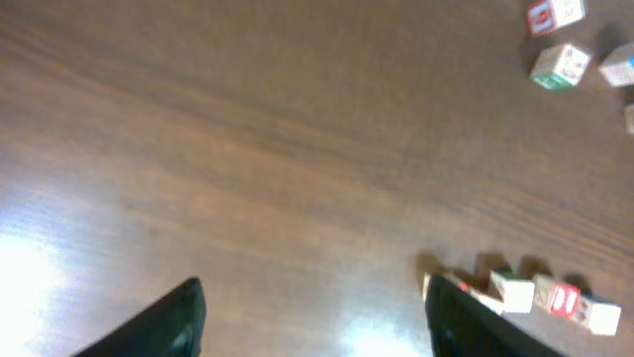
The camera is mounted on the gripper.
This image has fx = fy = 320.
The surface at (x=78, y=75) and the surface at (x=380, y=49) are 275 millimetres apart.
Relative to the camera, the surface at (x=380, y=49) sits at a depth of 313 millimetres.
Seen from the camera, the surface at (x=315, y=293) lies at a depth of 329 millimetres.
